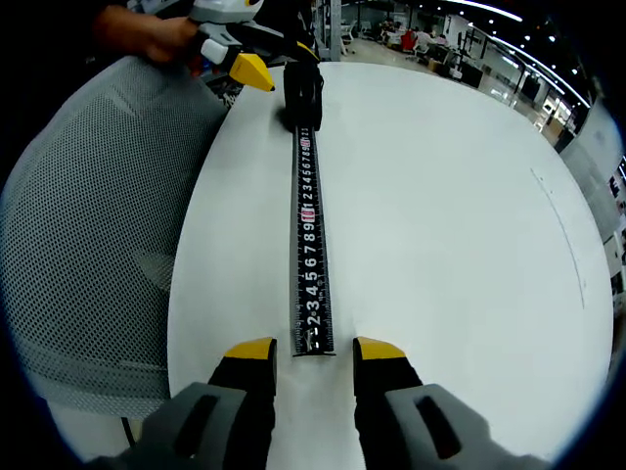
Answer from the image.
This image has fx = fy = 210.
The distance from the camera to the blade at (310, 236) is 15.6 centimetres.
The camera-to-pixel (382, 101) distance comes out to 28.2 centimetres.
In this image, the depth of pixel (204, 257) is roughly 16.1 centimetres.
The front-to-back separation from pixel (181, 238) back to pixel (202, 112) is 8.1 centimetres.
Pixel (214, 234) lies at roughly 17.1 centimetres from the camera.
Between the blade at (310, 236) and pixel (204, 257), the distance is 9.4 centimetres.
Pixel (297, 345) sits 12.0 centimetres from the camera.
